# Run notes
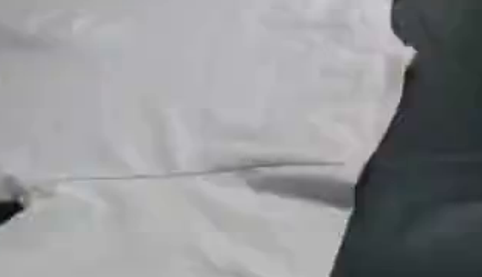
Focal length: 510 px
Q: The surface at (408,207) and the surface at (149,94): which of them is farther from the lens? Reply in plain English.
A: From the camera's viewpoint, the farther of the surface at (408,207) and the surface at (149,94) is the surface at (149,94).
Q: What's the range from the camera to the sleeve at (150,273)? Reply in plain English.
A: The camera sees the sleeve at (150,273) at a depth of 27.8 cm.
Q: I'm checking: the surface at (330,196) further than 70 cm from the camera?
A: no
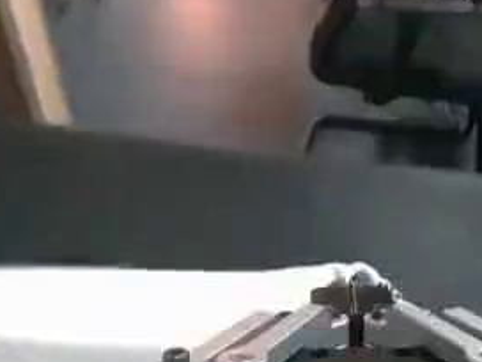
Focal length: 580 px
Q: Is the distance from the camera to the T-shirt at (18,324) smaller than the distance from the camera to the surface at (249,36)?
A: yes
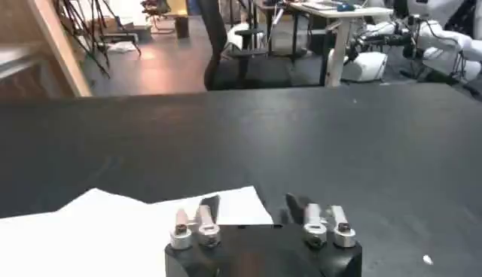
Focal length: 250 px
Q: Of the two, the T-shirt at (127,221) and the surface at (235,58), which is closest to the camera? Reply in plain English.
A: Between the T-shirt at (127,221) and the surface at (235,58), the one more in the foreground is the T-shirt at (127,221).
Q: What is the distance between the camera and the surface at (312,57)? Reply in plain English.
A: The surface at (312,57) has a depth from the camera of 340.3 cm.
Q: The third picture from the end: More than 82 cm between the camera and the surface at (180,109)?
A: no
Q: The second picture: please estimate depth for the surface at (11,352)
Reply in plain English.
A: The surface at (11,352) sits 30.6 cm from the camera.
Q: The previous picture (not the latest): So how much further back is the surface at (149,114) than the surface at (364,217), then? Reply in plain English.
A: The camera's distance to the surface at (149,114) is greater than its distance to the surface at (364,217) by 194.4 cm.
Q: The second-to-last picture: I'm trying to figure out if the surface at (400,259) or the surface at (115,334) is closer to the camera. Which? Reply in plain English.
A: Between the surface at (400,259) and the surface at (115,334), the one that comes first in depth is the surface at (115,334).
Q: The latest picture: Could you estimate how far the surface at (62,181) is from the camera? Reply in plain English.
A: The surface at (62,181) appears at a camera distance of 28.3 cm.
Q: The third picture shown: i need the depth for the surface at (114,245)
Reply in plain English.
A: The camera is separated from the surface at (114,245) by 21.3 cm.
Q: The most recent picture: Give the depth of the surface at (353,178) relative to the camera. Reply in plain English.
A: The surface at (353,178) has a depth from the camera of 27.2 cm.
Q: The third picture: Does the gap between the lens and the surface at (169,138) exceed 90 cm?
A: no
